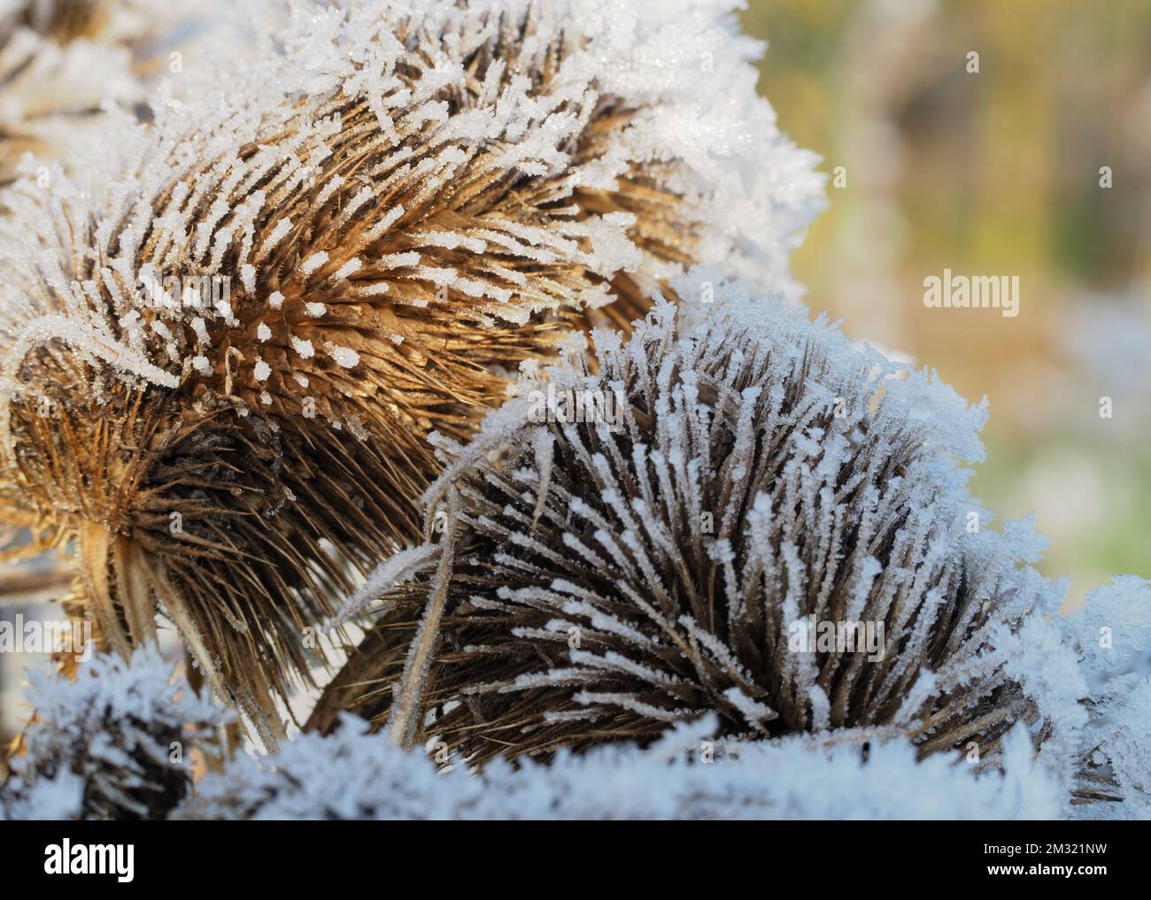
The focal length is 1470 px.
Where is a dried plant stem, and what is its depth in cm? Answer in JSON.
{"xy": [422, 646], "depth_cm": 10.3}
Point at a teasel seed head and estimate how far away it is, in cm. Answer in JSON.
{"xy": [714, 556], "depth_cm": 9.6}
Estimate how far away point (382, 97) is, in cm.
11.3
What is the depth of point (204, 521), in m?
0.113
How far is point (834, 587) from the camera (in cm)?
9.7
